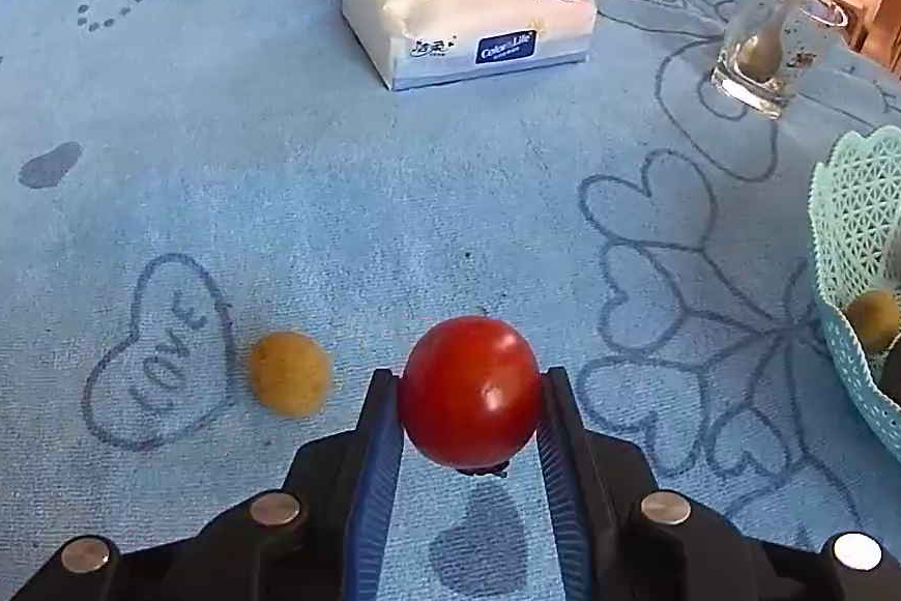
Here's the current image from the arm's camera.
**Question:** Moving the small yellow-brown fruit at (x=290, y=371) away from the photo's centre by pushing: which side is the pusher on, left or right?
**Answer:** right

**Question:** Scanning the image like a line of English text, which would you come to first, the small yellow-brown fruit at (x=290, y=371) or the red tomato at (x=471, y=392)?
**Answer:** the small yellow-brown fruit

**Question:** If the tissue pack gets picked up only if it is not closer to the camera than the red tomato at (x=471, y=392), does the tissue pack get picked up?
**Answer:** yes

